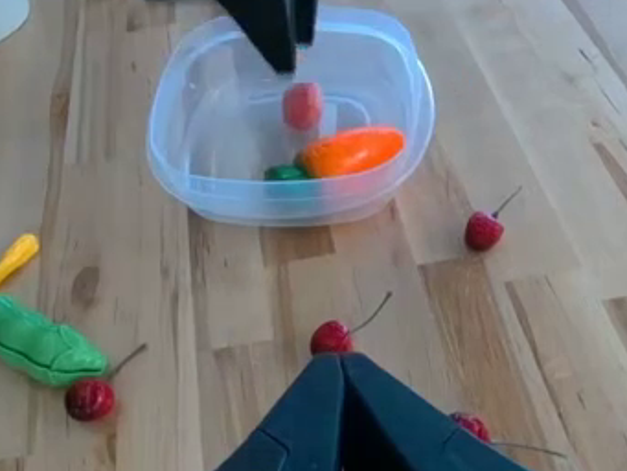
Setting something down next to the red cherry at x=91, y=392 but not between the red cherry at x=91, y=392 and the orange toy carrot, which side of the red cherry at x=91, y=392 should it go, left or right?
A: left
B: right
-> A
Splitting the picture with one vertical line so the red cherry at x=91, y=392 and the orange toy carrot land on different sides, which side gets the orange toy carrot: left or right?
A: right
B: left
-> A
